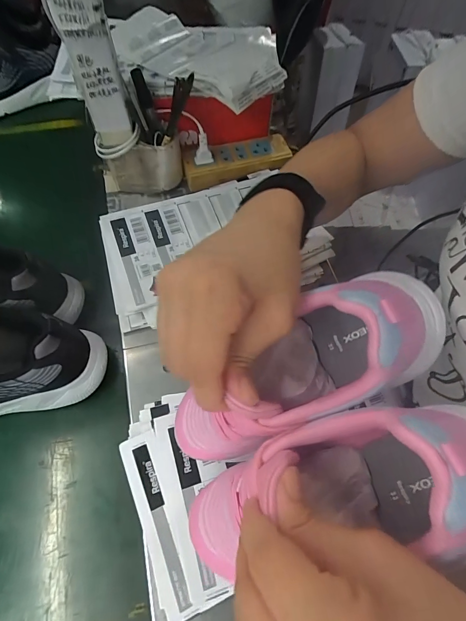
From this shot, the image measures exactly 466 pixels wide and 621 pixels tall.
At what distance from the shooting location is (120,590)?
11.45 inches

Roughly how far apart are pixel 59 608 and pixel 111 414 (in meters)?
0.161

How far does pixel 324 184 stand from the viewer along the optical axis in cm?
31.8

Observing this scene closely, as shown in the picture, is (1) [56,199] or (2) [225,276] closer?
(2) [225,276]

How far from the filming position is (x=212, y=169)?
18.21 inches

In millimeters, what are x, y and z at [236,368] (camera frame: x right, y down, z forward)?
(2, 31, 180)

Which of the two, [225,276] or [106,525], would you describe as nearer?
[225,276]

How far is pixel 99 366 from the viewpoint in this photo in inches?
14.23

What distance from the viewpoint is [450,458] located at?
12.6 centimetres

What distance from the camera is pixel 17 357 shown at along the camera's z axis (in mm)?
341

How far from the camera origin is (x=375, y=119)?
11.77 inches

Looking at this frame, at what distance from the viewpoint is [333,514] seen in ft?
0.591

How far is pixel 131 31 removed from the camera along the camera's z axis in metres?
0.444

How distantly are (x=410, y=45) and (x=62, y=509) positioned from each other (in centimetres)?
134.4

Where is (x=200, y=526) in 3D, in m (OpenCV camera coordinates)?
(-0.025, 0.167, 0.259)

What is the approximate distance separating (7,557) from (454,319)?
0.427m

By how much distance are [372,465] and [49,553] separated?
0.296 metres

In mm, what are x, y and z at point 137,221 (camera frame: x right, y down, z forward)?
(-120, -112, 422)

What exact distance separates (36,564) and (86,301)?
26.4cm

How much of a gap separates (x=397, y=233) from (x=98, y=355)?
95.8cm

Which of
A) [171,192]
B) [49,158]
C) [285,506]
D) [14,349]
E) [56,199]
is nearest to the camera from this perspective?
[285,506]

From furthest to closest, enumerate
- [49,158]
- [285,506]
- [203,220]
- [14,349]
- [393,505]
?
[49,158], [203,220], [14,349], [393,505], [285,506]

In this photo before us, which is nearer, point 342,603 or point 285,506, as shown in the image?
point 342,603
